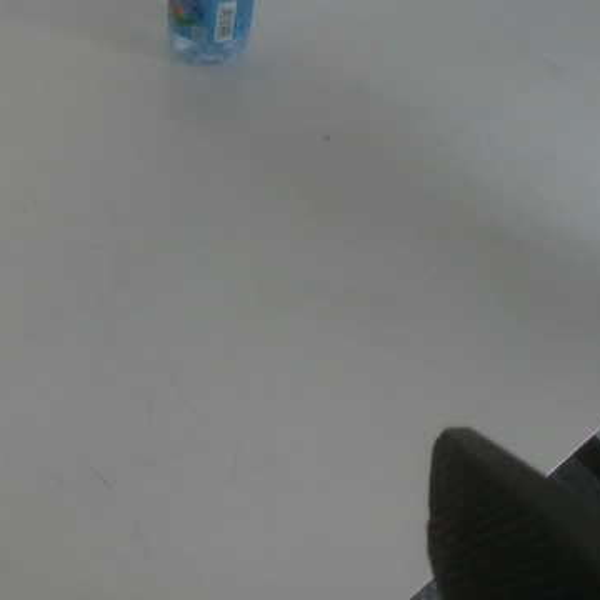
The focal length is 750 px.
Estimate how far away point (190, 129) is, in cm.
53.6
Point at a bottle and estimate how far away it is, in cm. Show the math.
Position in the image: (195, 32)
Edges: (169, 32), (249, 32)
Span in pixels = 249 - 169 = 80 px
Real span: about 5.9 cm
Distance from the camera = focal length * real span / span in pixels = 750 * 5.9 / 80 = 55.3 cm
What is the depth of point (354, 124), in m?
0.55
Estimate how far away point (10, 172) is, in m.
0.51
